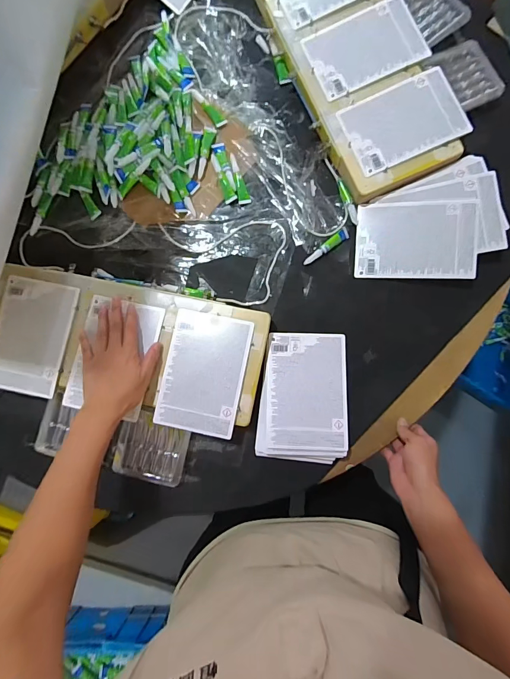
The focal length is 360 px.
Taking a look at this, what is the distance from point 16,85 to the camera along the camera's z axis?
0.44 metres

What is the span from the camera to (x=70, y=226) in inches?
23.23

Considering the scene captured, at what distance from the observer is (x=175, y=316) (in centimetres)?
52.4

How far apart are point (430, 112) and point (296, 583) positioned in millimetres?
632

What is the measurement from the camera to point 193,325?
522 millimetres

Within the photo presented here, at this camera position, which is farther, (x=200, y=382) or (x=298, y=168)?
(x=298, y=168)

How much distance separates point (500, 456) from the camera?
1.20 metres

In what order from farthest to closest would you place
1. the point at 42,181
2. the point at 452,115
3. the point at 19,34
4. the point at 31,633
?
the point at 42,181 → the point at 452,115 → the point at 19,34 → the point at 31,633

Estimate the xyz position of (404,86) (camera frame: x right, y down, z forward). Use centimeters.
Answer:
(22.3, -38.0, 53.3)

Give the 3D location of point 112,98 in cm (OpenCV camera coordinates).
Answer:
(-23.6, -40.0, 59.1)

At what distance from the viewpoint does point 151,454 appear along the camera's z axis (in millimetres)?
542

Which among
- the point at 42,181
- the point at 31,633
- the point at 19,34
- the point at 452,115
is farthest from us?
the point at 42,181

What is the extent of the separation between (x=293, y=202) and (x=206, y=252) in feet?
0.53

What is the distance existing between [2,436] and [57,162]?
0.46 m

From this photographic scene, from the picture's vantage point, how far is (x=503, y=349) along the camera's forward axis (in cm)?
125.4

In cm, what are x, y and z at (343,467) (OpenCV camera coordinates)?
(13.3, 19.3, 53.5)

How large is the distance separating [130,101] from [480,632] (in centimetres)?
84.7

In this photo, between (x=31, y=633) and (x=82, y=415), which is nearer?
(x=31, y=633)

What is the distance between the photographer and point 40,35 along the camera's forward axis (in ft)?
1.46

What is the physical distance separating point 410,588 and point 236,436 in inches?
11.03

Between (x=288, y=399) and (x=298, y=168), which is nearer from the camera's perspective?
(x=288, y=399)

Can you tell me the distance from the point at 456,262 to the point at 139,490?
0.81 m

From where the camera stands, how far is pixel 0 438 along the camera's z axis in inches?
23.07
